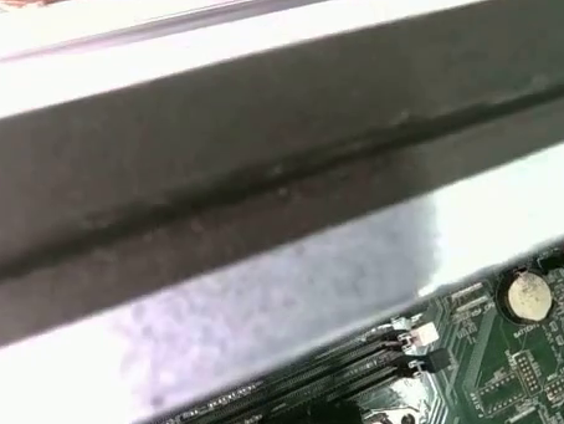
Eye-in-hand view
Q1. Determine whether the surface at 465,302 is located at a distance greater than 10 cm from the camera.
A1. Yes.

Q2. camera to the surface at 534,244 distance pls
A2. Looks like 3.3 cm.

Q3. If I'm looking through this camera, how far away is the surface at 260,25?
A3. Its depth is about 22.9 cm.

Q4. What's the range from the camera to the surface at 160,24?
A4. 22.1 cm, roughly.

